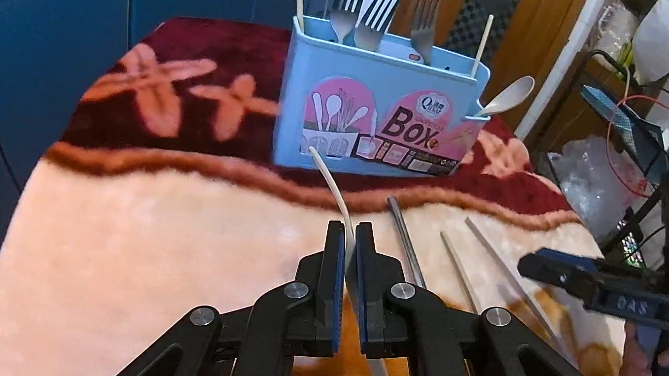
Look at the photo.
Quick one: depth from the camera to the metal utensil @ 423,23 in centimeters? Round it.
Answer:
25
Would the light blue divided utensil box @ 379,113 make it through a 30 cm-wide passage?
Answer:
yes
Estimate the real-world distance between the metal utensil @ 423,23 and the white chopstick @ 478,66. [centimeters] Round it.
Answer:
8
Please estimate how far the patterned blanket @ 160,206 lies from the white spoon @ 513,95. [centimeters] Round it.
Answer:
31
